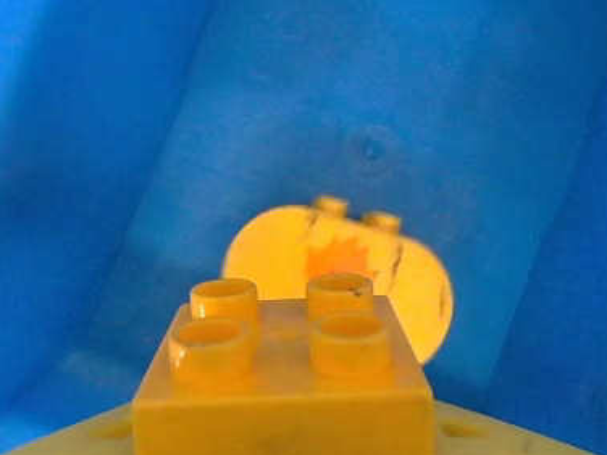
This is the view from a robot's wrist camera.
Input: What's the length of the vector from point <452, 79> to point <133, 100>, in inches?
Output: I get 4.2 inches.
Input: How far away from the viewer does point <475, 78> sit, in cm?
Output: It's about 20.8 centimeters away.
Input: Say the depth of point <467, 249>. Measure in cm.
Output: Roughly 20.8 centimeters from the viewpoint.
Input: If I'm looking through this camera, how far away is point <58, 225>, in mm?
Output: The camera is 139 millimeters from point <58, 225>.
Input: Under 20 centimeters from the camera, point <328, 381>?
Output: Yes.
